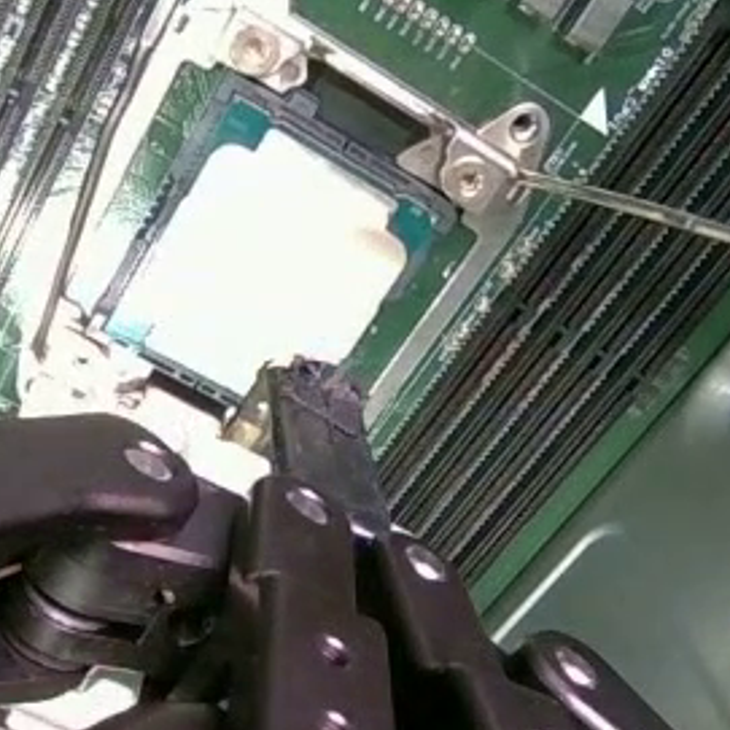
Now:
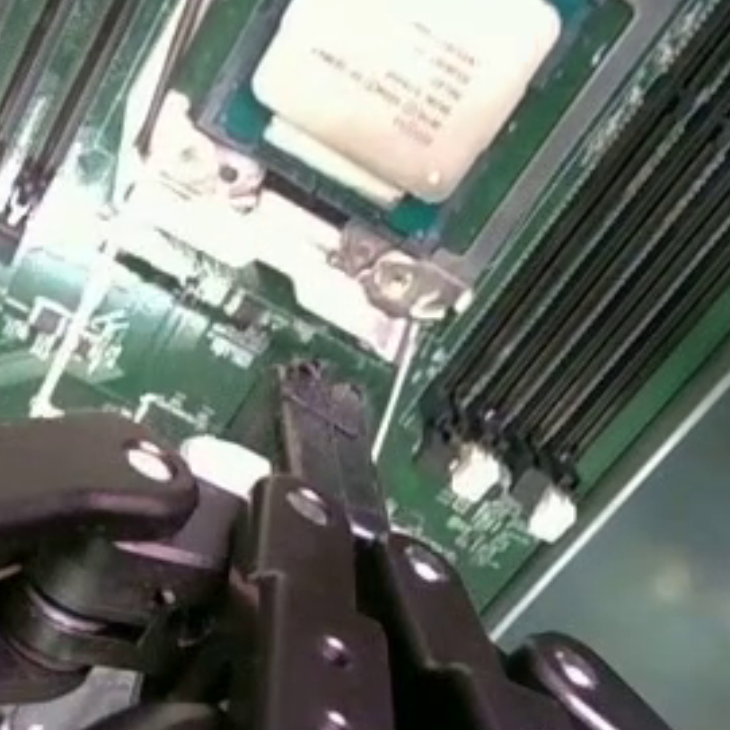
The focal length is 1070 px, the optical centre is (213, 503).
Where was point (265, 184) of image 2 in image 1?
[150, 382]
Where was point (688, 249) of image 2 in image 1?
[540, 431]
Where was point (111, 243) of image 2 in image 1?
hidden
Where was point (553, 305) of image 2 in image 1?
[420, 479]
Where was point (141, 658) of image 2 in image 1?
on the gripper
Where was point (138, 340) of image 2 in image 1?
hidden
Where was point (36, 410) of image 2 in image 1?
out of view
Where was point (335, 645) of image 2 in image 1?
on the gripper
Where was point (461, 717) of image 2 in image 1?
on the gripper
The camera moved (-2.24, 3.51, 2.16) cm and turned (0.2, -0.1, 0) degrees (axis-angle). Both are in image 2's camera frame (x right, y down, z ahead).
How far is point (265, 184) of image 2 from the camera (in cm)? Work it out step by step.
Match in image 1: (150, 382)
Lens distortion: small
Without the rotation = (150, 382) rotated by (-0.2, 0.1, 0) degrees = (152, 386)
Disparity in y = 386 - 184 = 202 px
Pixels from centre = 386 - 503 = -117 px
Depth = (focal length × move down - pixels from centre × move ahead) / disparity = (1070 × 3.51 - (-117) × 2.16) / 202 = (3755.7 - (-252.72)) / 202 = 4008.42 / 202 = 19.8 cm
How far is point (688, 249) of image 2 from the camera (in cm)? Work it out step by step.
Match in image 1: (540, 431)
Lens distortion: small
Without the rotation = (540, 431) rotated by (-0.2, 0.1, 0) degrees = (542, 435)
Disparity in y = 435 - 249 = 186 px
Pixels from centre = 435 - 503 = -68 px
Depth = (focal length × move down - pixels from centre × move ahead) / disparity = (1070 × 3.51 - (-68) × 2.16) / 186 = (3755.7 - (-146.88)) / 186 = 3902.58 / 186 = 21.0 cm
